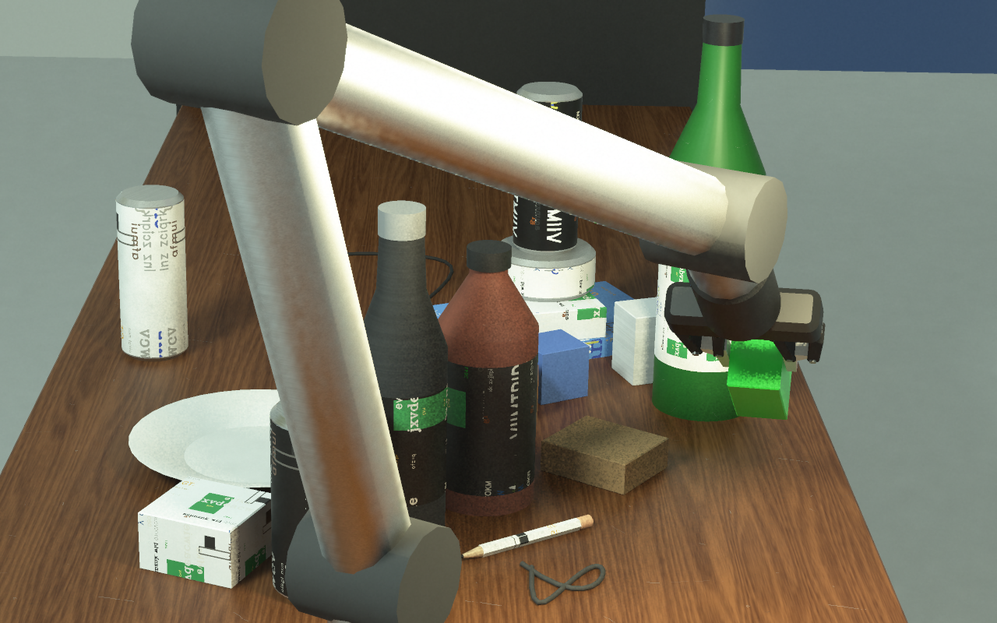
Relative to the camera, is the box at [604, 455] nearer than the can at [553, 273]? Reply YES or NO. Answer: YES.
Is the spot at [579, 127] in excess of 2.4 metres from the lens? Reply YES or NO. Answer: NO.
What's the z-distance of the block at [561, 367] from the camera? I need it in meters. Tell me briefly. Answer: Somewhere near 1.63 metres.
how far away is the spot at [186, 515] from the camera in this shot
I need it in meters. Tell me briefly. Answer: Around 1.34 metres.
